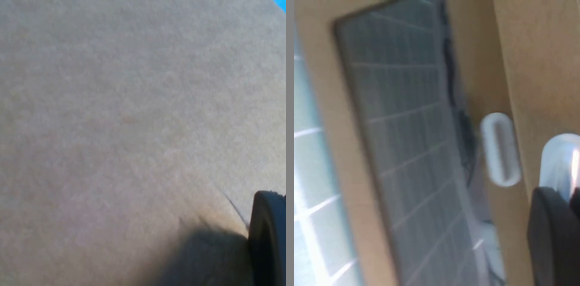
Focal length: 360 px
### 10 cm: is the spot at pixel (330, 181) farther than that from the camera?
yes

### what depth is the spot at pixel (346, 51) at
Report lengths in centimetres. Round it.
The spot at pixel (346, 51) sits about 22 cm away.

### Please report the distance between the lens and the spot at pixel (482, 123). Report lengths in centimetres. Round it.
Maybe 18 cm.

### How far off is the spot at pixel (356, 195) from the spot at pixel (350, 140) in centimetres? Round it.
My estimate is 4 cm.

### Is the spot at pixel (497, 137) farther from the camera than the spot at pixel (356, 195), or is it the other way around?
The spot at pixel (356, 195) is further away.

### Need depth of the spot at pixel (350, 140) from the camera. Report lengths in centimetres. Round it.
Looks like 23 cm.

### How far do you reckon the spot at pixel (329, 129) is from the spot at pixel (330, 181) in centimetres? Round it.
Around 4 cm, point to point.

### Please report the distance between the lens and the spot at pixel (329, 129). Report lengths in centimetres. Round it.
That's 23 cm.

